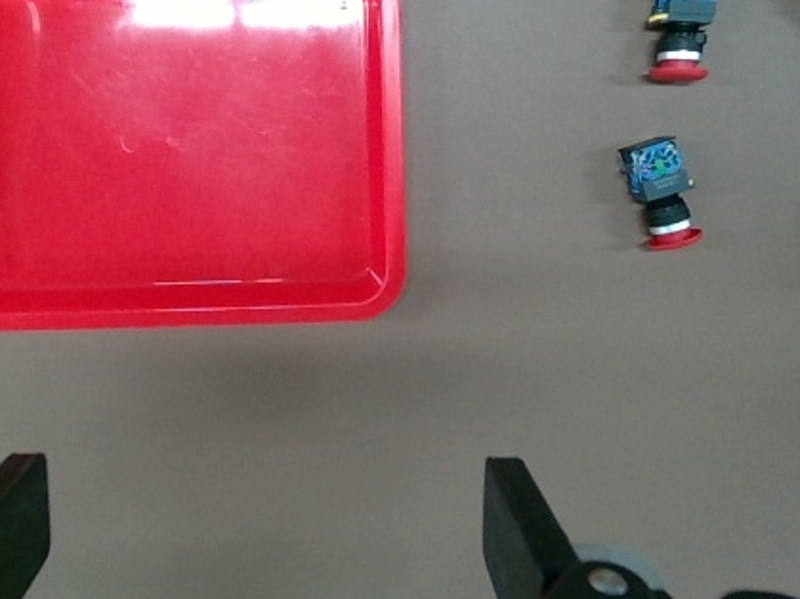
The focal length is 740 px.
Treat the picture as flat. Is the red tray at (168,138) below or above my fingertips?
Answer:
above
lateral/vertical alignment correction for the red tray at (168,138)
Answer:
left: 9.7 centimeters, up: 6.9 centimeters
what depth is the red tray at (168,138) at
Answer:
54.2 centimeters
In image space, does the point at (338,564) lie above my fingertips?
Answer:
no
